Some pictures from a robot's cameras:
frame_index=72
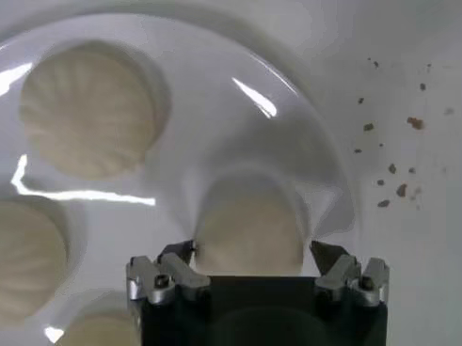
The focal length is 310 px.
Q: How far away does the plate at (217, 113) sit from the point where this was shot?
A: ~22.3 centimetres.
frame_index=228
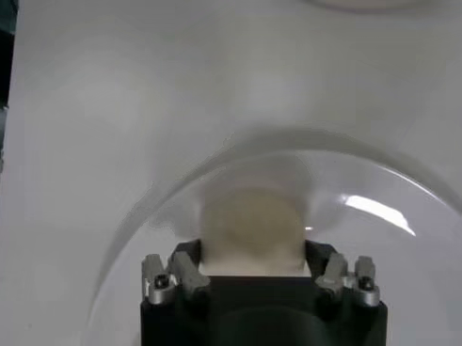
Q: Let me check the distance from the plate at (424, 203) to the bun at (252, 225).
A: ~13.2 centimetres.
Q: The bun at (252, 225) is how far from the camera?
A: ~22.6 centimetres.
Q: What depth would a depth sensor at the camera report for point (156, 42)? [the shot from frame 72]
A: ~21.0 centimetres.
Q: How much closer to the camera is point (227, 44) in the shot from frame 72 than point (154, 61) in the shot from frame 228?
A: 5.1 centimetres.
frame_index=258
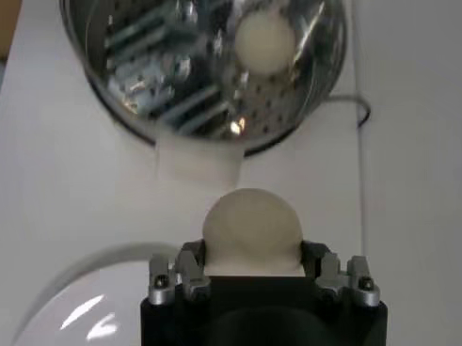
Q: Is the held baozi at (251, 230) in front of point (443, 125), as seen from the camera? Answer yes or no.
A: Yes.
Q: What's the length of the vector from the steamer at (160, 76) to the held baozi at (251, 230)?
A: ~25.7 centimetres.
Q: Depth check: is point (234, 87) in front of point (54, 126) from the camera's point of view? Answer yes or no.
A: Yes.
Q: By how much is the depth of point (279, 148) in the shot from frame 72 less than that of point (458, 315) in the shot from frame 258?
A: 30.9 centimetres.
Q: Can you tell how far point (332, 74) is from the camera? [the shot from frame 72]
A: ~23.1 centimetres.
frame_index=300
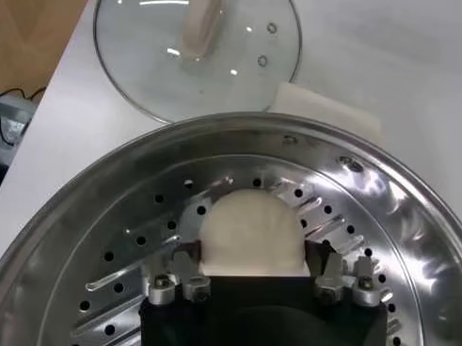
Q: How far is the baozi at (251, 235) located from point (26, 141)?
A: ~31.9 centimetres.
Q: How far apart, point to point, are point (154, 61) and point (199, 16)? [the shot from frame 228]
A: ~5.6 centimetres.
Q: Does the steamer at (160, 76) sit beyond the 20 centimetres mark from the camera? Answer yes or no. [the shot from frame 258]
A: Yes.
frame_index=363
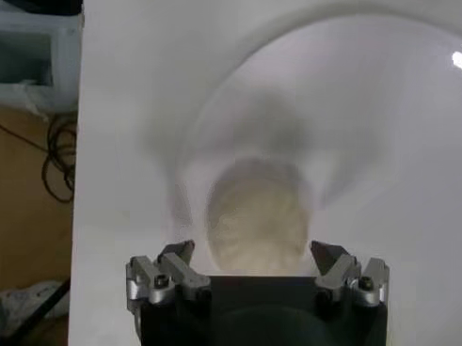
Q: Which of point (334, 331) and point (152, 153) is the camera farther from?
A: Point (152, 153).
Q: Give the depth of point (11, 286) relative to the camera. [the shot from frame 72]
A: ~21.5 centimetres.
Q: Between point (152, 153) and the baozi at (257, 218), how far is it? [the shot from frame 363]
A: ~10.5 centimetres.
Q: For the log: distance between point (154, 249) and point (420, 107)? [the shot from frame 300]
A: ~41.9 centimetres.
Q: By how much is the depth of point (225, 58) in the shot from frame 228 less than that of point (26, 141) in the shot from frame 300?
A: 12.1 centimetres.
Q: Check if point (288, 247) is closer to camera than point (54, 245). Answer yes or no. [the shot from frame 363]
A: Yes.
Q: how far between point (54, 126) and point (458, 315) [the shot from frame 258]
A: ~76.0 centimetres.
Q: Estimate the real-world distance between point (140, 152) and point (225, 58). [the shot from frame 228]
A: ~10.5 centimetres.
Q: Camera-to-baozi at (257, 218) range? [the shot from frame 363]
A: ~26.0 centimetres.
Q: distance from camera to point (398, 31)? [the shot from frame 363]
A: ~24.2 centimetres.
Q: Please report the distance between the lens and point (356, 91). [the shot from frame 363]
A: ~25.4 centimetres.
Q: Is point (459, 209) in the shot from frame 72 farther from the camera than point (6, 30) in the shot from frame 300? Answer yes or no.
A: No.
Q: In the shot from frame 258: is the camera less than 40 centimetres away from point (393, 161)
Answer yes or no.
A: No.
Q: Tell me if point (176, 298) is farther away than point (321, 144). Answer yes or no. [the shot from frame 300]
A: No.
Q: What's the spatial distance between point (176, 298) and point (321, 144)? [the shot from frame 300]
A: ~15.1 centimetres.
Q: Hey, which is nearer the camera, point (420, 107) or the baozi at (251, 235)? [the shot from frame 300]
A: The baozi at (251, 235).
